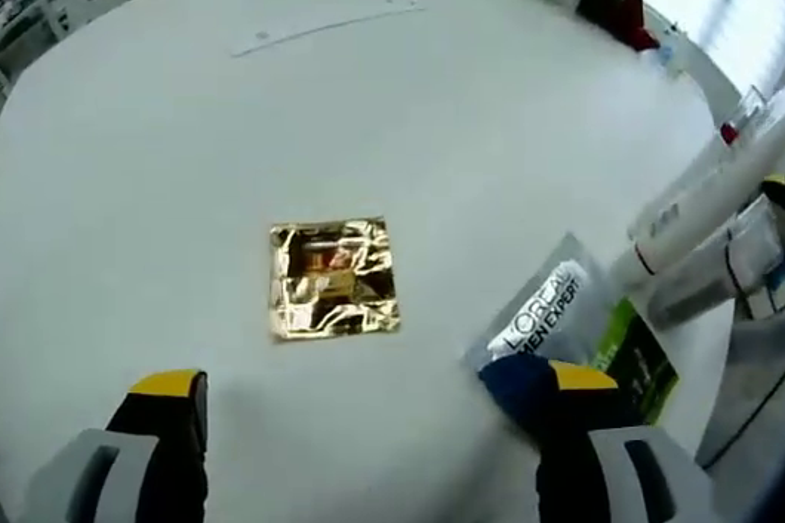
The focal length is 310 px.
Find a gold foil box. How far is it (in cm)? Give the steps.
Pixel: (333, 279)
Edges: (272, 282), (393, 275)
Apparent size = √((393 − 272)² + (282 − 275)²) = 121 px
True size ≈ 6.3 cm
Depth = focal length × true size ÷ apparent size = 310 × 6.3 ÷ 121 = 16.1 cm
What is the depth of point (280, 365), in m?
0.135
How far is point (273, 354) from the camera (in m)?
0.137
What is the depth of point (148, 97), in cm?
23.3
